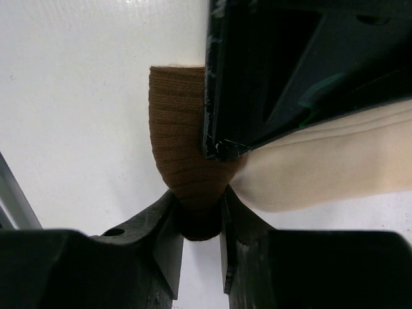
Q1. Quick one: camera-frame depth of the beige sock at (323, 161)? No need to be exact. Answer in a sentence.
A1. The camera is 15 centimetres from the beige sock at (323, 161).

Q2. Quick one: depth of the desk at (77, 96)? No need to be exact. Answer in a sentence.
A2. The camera is 14 centimetres from the desk at (77, 96).

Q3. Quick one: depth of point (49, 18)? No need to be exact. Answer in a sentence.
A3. The camera is 12 centimetres from point (49, 18).

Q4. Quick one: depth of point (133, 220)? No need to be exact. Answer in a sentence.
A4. The camera is 9 centimetres from point (133, 220).

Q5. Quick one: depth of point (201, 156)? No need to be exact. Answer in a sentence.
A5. The camera is 12 centimetres from point (201, 156).

